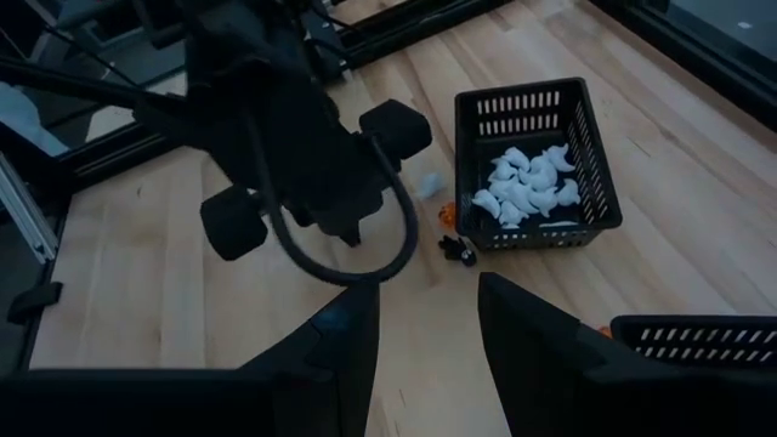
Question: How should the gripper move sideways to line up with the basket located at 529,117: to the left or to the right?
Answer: right

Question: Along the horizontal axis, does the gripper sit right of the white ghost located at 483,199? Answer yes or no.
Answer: No.

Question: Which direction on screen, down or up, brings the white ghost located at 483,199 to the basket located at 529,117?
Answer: up

